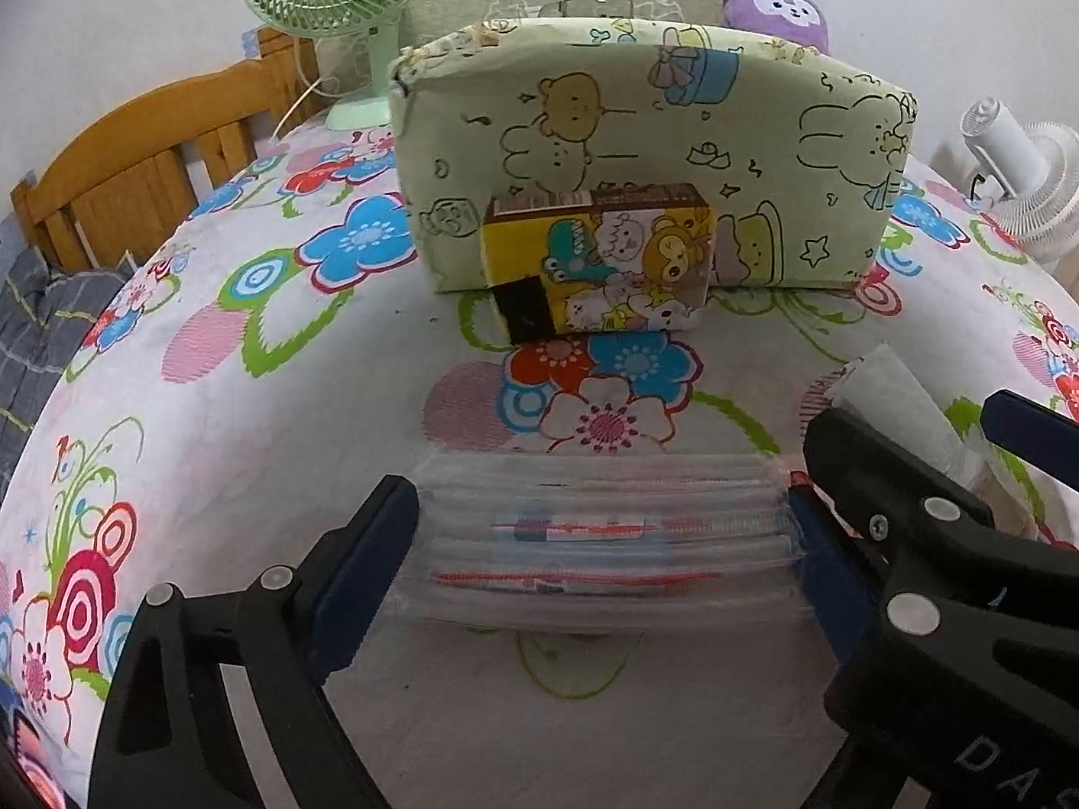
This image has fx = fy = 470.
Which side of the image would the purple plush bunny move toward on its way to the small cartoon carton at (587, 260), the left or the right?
Left.
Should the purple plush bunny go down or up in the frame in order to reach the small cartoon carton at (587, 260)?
Down.
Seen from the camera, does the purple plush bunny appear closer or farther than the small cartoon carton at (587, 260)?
Farther.
